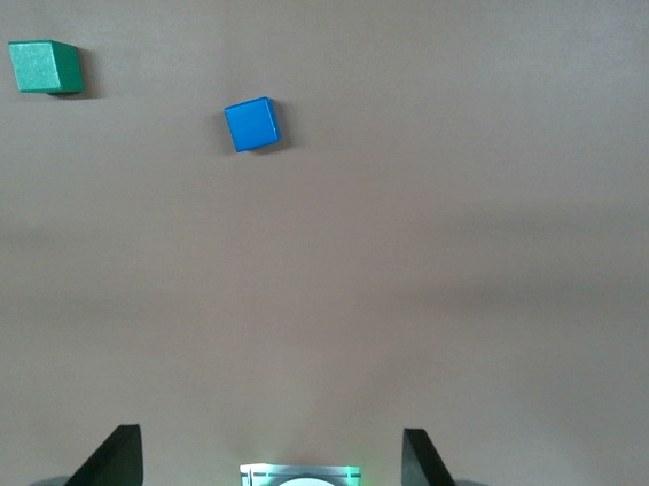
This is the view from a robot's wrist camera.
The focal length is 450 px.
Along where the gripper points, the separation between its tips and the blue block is 35 cm.
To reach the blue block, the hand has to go left.
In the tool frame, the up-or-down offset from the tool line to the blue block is 19 cm up.
